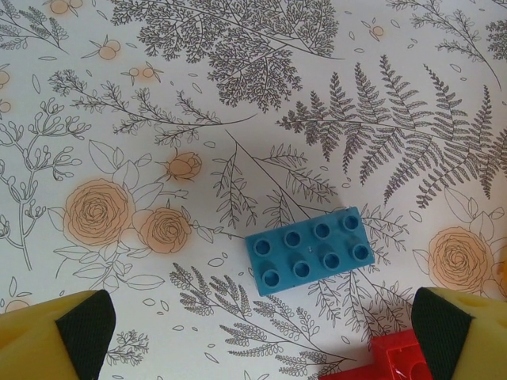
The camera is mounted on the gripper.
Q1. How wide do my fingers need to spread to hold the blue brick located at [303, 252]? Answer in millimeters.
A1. 31 mm.

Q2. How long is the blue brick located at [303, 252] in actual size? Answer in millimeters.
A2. 62 mm.

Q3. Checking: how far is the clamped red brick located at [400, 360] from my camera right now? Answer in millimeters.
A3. 152 mm.

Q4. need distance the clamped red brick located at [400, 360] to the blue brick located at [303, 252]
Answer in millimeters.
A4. 71 mm.

